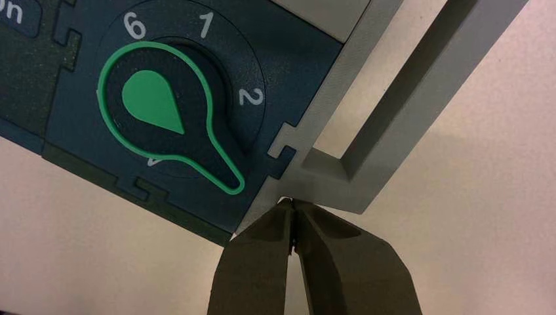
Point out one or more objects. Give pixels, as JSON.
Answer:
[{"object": "green knob", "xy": [160, 108]}, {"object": "grey end handle", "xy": [387, 125]}]

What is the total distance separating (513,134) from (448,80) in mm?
131

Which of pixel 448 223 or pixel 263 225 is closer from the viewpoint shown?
pixel 263 225

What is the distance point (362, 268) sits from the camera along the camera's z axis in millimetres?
72

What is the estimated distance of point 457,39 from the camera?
100 millimetres

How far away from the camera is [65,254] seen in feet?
0.886

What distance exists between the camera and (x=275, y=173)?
0.130m

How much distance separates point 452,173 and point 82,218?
0.315 m

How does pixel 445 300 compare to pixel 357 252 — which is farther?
pixel 445 300

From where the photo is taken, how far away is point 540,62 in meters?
0.176

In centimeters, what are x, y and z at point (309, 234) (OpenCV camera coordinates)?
(1.2, 2.9, 10.4)

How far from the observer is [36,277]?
28.4cm

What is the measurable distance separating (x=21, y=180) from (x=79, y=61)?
20.1cm

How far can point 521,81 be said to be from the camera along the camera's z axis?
0.592 feet

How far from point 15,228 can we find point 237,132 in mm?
283

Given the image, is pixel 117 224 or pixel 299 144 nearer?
pixel 299 144

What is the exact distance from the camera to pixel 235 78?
0.113 metres

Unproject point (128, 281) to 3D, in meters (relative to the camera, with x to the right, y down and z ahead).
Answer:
(-0.147, 0.125, 0.275)
